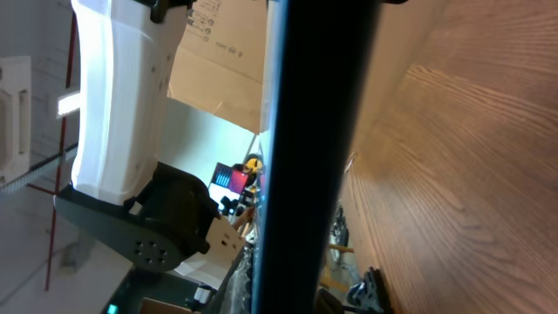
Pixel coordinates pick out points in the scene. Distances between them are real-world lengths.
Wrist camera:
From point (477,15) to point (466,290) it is 52.3 cm.
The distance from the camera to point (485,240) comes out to 35.7 cm.
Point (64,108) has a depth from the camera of 223.7 cm.
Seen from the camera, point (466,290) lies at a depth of 35.3 cm.
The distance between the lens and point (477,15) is 56.1 cm.
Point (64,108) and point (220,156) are 171.2 cm apart.
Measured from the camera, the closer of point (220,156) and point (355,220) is point (355,220).
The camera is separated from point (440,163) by 49.2 cm.
